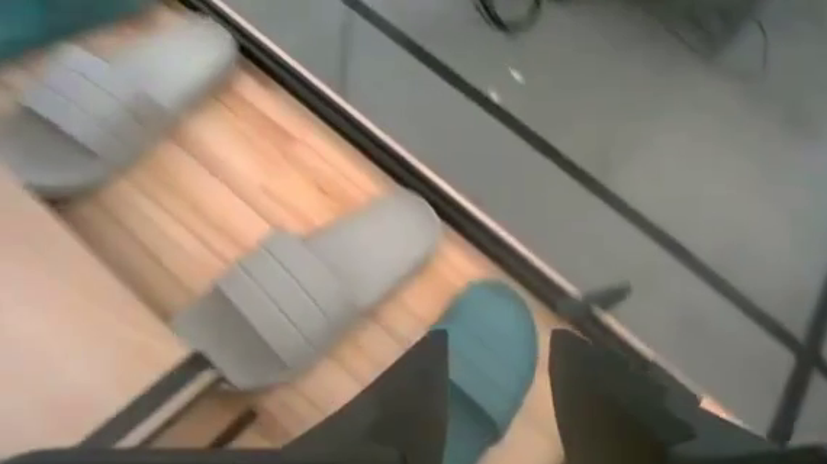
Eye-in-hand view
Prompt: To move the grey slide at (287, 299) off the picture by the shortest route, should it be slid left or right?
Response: left

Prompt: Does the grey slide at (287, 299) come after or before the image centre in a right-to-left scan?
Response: after

